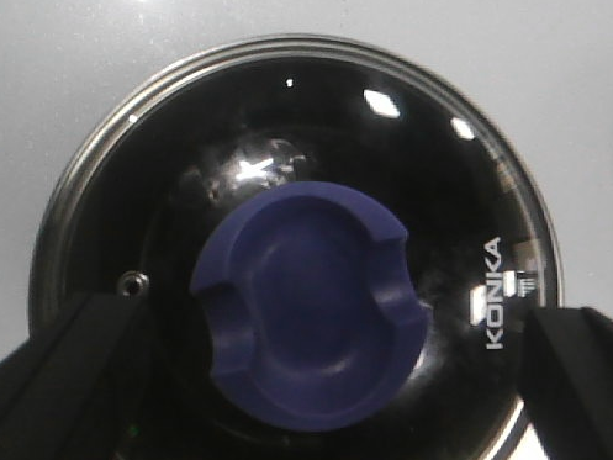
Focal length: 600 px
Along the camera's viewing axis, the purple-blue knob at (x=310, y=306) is 152 millimetres out.
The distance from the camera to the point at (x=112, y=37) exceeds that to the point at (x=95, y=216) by 88 millimetres.
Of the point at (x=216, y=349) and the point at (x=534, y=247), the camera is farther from the point at (x=534, y=247).
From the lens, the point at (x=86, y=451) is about 82 millimetres away.
